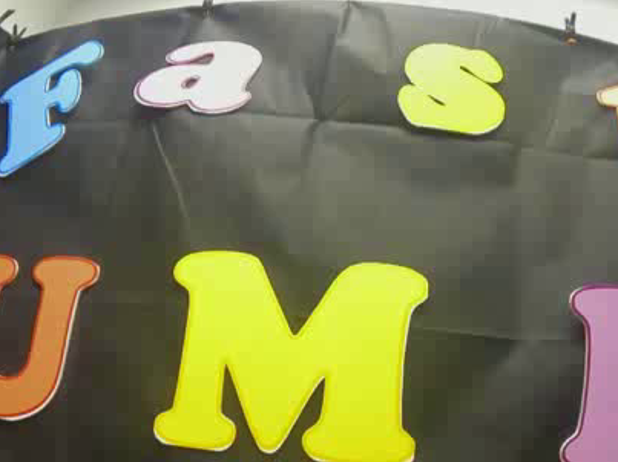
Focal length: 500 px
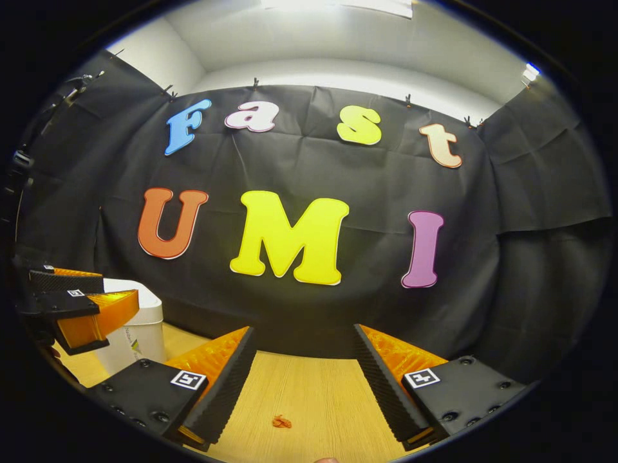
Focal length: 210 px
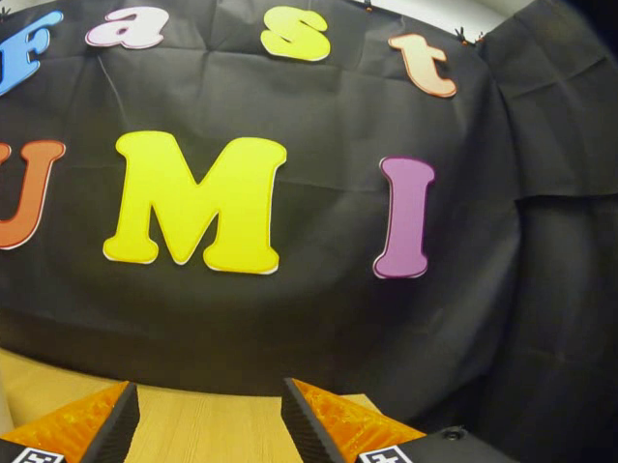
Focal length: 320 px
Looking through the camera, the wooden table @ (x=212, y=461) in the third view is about 36 cm away.
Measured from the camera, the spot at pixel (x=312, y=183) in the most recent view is 66 cm away.
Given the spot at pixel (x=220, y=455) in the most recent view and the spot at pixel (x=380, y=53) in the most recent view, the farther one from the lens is the spot at pixel (x=380, y=53) in the most recent view.
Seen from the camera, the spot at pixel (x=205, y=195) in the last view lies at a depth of 59 cm.
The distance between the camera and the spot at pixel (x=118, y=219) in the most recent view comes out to 54 cm.
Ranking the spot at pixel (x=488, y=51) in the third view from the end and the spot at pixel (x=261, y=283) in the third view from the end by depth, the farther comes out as the spot at pixel (x=488, y=51) in the third view from the end.
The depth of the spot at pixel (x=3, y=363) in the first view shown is 69 cm.
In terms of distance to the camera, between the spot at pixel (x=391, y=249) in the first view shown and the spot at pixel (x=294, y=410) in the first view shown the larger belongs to the spot at pixel (x=391, y=249) in the first view shown.
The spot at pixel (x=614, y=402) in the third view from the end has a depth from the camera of 57 cm.
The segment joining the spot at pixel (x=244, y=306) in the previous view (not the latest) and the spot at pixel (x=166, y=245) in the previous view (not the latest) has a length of 41 cm.
